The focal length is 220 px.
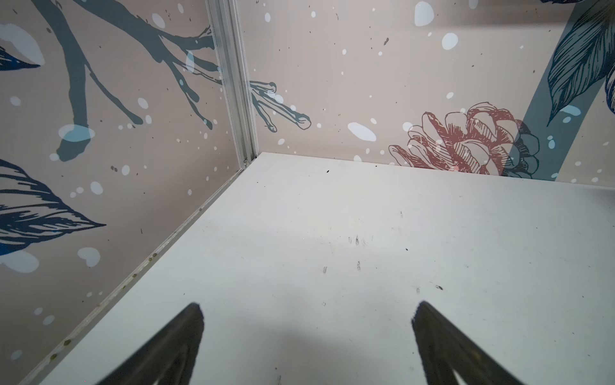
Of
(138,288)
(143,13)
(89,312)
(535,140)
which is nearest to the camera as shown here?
(138,288)

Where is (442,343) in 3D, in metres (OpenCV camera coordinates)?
(0.045, 0.049, 0.072)

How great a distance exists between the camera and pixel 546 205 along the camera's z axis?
1.078 feet

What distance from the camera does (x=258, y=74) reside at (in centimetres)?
46.2

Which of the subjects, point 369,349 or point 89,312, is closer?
point 369,349

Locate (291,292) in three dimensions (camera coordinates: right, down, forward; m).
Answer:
(-0.015, 0.103, 0.228)

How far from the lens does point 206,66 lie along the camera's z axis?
40.2 cm

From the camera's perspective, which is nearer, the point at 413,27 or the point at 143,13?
the point at 143,13

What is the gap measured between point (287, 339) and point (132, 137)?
305 millimetres

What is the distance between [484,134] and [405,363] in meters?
0.420

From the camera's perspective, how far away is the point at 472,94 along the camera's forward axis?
0.389 meters

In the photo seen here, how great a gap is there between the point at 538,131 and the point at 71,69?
684 millimetres

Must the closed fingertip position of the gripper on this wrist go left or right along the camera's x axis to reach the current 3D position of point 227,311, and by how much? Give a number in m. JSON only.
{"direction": "left", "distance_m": 0.077}

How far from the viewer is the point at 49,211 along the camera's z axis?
0.723ft

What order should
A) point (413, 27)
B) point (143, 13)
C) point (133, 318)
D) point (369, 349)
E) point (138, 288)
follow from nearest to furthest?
point (369, 349), point (133, 318), point (138, 288), point (143, 13), point (413, 27)

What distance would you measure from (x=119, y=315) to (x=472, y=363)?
286 millimetres

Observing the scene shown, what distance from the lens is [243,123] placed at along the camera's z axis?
1.604 ft

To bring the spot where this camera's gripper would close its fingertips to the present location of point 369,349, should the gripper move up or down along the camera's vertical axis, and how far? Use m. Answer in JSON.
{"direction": "down", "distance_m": 0.078}

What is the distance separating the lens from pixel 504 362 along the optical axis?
175 mm

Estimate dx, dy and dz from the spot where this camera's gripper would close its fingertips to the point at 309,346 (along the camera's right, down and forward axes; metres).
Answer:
(0.004, 0.078, 0.094)

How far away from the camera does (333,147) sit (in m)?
0.498

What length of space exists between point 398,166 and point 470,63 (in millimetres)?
204

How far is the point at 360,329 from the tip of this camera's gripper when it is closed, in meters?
0.135

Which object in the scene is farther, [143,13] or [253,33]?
[253,33]

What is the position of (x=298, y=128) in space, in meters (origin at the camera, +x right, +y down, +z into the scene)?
(-0.018, -0.127, 0.499)

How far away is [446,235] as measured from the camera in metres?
0.286

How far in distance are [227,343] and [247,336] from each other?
17 millimetres
